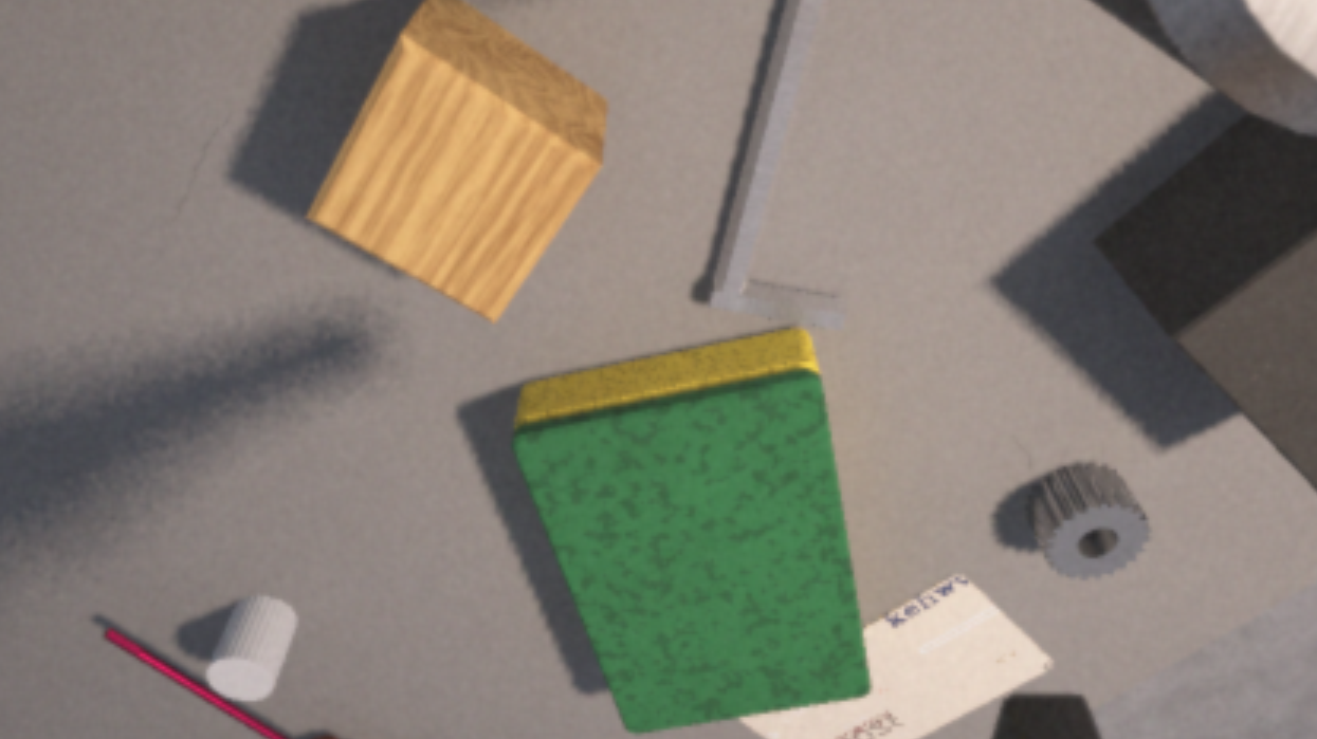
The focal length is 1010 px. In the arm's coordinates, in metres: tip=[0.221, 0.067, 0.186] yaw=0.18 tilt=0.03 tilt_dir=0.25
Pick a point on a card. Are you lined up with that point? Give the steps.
Card: at (915, 680)
Spot straight below the gripper: (553, 186)
Error right in the picture: about 0.100 m
Error up in the picture: about -0.159 m
Picture right, in the arm's axes = (cos(yaw), sin(yaw)) = (cos(0.18), sin(0.18)) = (0.984, 0.179)
Picture up, in the arm's axes = (-sin(yaw), cos(yaw)) = (-0.179, 0.984)
Move = error right * picture right + error up * picture up = 0.100 * (0.984, 0.179) + (-0.159) * (-0.179, 0.984) = (0.127, -0.139) m
New position = tip + move = (0.221, 0.067) + (0.127, -0.139) = (0.348, -0.072) m
Length of the move = sqrt(0.127^2 + (-0.139)^2) = 0.188 m
Lined up (within 0.02 m)? 0.188 >= 0.02, so no
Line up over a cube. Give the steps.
Cube: at (464, 156)
Spot straight below the gripper: (553, 186)
Error right in the picture: about -0.011 m
Error up in the picture: about 0.020 m
Picture right, in the arm's axes = (cos(yaw), sin(yaw)) = (cos(0.18), sin(0.18)) = (0.984, 0.179)
Picture up, in the arm's axes = (-sin(yaw), cos(yaw)) = (-0.179, 0.984)
Move = error right * picture right + error up * picture up = -0.011 * (0.984, 0.179) + 0.020 * (-0.179, 0.984) = (-0.014, 0.018) m
New position = tip + move = (0.221, 0.067) + (-0.014, 0.018) = (0.207, 0.085) m
Length of the move = sqrt((-0.014)^2 + 0.018^2) = 0.023 m
Lined up to begin with (within 0.02 m)? 0.023 >= 0.02, so no
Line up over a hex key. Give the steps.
Hex key: at (775, 141)
Spot straight below the gripper: (553, 186)
Error right in the picture: about 0.046 m
Error up in the picture: about 0.012 m
Picture right, in the arm's axes = (cos(yaw), sin(yaw)) = (cos(0.18), sin(0.18)) = (0.984, 0.179)
Picture up, in the arm's axes = (-sin(yaw), cos(yaw)) = (-0.179, 0.984)
Move = error right * picture right + error up * picture up = 0.046 * (0.984, 0.179) + 0.012 * (-0.179, 0.984) = (0.043, 0.020) m
New position = tip + move = (0.221, 0.067) + (0.043, 0.020) = (0.264, 0.087) m
Length of the move = sqrt(0.043^2 + 0.020^2) = 0.047 m
Lined up to begin with (within 0.02 m)? 0.047 >= 0.02, so no
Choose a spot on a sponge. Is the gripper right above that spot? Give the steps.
Sponge: at (699, 528)
Spot straight below the gripper: (553, 186)
Error right in the picture: about 0.031 m
Error up in the picture: about -0.075 m
Picture right, in the arm's axes = (cos(yaw), sin(yaw)) = (cos(0.18), sin(0.18)) = (0.984, 0.179)
Picture up, in the arm's axes = (-sin(yaw), cos(yaw)) = (-0.179, 0.984)
Move = error right * picture right + error up * picture up = 0.031 * (0.984, 0.179) + (-0.075) * (-0.179, 0.984) = (0.044, -0.068) m
New position = tip + move = (0.221, 0.067) + (0.044, -0.068) = (0.265, -0.001) m
Length of the move = sqrt(0.044^2 + (-0.068)^2) = 0.081 m
Lined up (within 0.02 m)? 0.081 >= 0.02, so no
